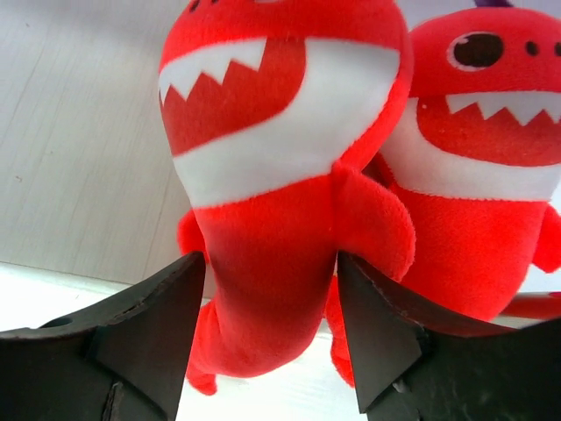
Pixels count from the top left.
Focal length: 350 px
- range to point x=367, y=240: 12.5 cm
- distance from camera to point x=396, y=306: 8.4 cm
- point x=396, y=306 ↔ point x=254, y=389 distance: 19.0 cm
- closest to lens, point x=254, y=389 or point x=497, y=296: Point x=497, y=296
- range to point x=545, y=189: 16.5 cm
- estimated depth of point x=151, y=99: 20.5 cm
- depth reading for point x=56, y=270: 17.1 cm
